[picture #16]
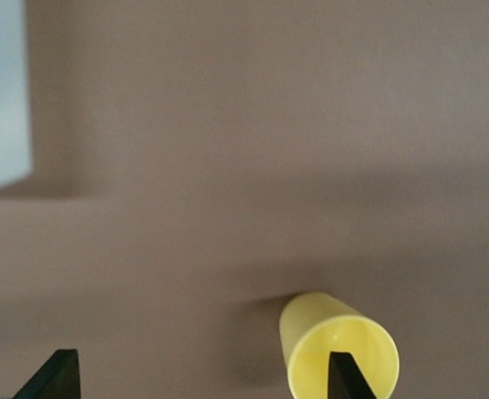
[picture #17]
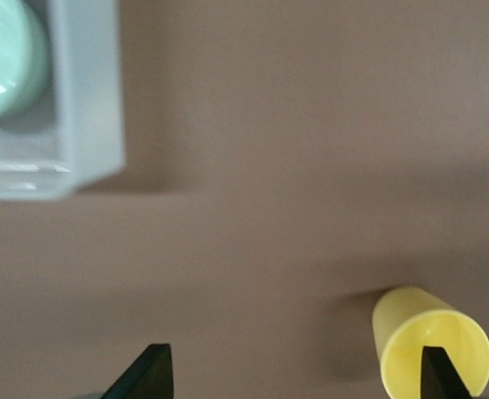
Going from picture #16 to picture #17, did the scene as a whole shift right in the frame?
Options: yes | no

yes

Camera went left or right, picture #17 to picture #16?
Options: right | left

right

